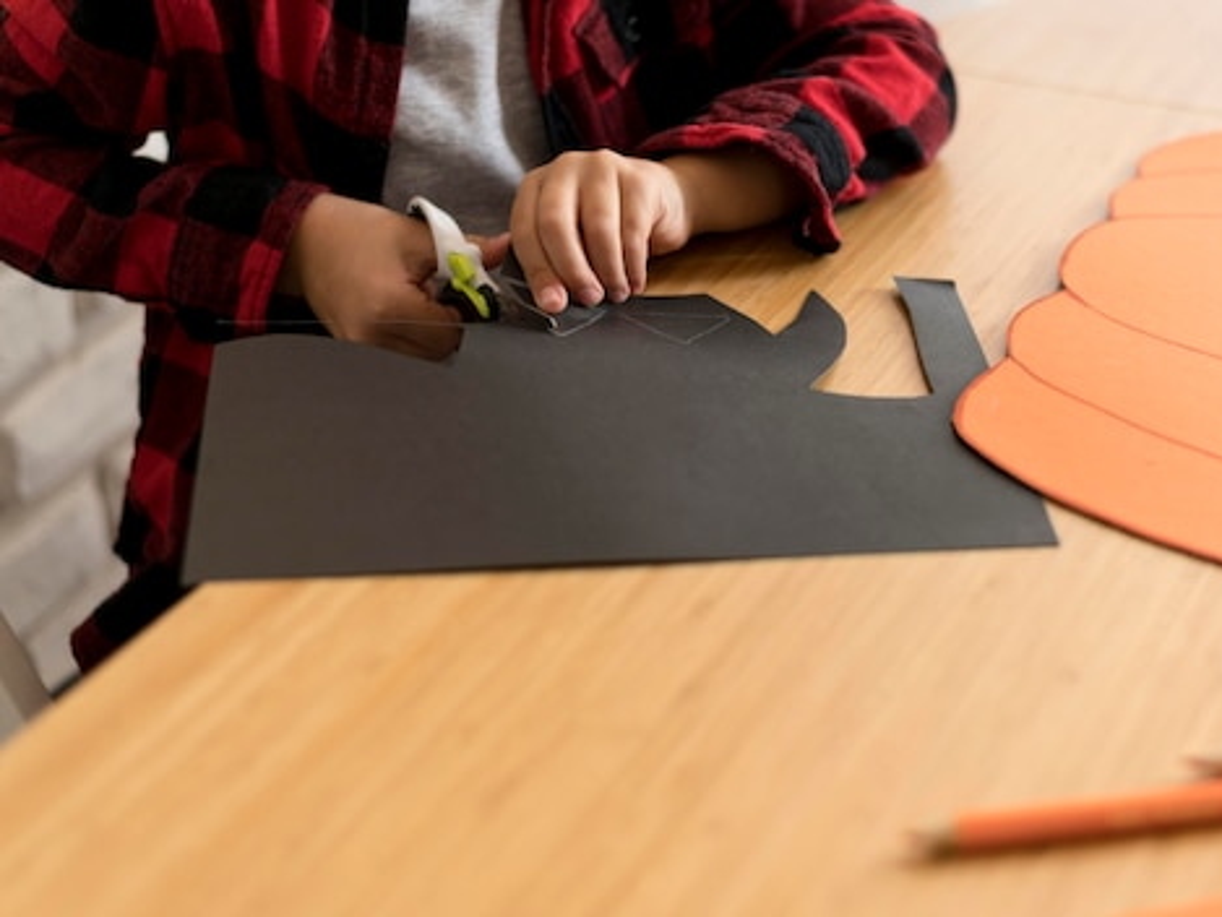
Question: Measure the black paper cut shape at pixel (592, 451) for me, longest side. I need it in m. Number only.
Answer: 0.278

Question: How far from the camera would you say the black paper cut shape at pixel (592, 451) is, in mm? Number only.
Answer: 753

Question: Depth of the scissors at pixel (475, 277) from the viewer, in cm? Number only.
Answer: 83.4

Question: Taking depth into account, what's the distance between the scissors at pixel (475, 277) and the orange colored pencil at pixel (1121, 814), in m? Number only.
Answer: 0.336

